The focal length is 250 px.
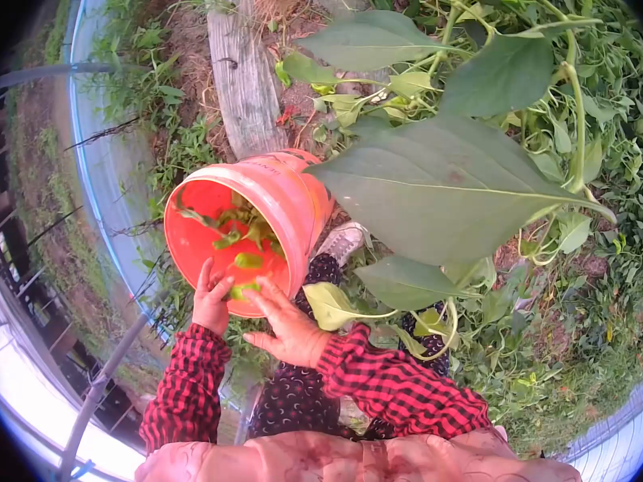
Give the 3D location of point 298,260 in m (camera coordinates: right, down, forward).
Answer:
(-0.038, 0.032, 0.405)

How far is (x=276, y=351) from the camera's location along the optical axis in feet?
0.953

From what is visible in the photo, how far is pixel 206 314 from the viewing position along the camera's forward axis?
341 mm

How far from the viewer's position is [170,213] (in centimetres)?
43.1

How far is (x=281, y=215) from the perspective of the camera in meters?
0.374

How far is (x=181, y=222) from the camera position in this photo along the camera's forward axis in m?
0.476

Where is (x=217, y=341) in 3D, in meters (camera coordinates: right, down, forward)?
(-0.159, 0.151, 0.332)

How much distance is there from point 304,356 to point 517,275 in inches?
30.77

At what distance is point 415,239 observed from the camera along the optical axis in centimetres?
11.3

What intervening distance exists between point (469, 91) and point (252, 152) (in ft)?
2.040

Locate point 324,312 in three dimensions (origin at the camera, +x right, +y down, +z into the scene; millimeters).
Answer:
(3, 80, 271)

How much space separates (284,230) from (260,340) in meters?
0.166

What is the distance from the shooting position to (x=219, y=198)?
60.8 cm

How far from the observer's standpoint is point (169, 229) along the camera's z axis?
1.489 ft

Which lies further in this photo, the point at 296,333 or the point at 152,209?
the point at 152,209

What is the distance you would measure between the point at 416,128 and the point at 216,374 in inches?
15.51

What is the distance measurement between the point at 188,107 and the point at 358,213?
2.735 ft

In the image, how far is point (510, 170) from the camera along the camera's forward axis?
83 mm

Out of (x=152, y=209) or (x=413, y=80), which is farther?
(x=152, y=209)

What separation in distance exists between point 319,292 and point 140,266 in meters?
0.652
